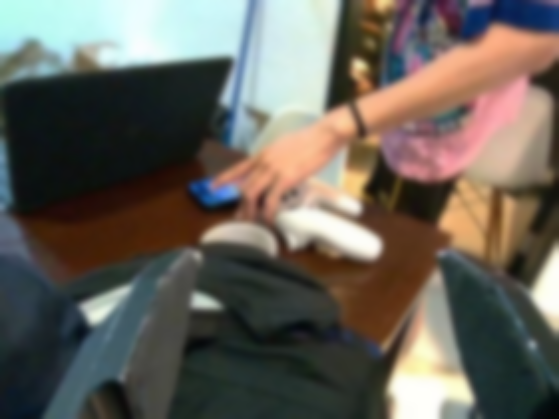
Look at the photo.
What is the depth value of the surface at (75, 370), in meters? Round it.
0.07 metres.
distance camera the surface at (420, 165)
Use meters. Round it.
0.82 metres.
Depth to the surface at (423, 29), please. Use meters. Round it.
0.73 metres.
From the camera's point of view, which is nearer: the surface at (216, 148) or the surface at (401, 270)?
The surface at (401, 270).
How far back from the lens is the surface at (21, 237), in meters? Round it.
0.48 metres.
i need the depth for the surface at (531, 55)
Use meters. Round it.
0.50 metres.
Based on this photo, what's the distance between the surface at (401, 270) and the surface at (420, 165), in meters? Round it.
0.39 metres.
